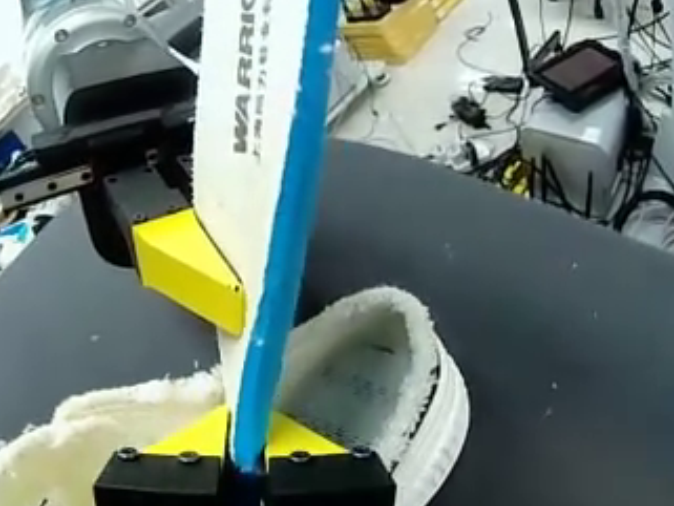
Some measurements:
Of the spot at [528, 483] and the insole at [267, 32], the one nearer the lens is the insole at [267, 32].
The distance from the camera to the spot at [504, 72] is one hundred sixty-seven centimetres.
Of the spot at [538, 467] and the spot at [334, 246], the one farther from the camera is the spot at [334, 246].
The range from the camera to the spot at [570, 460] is fourteen centimetres.
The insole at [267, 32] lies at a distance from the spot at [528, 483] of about seventeen centimetres.
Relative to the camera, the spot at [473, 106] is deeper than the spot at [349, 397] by one hundred thirty-four centimetres.
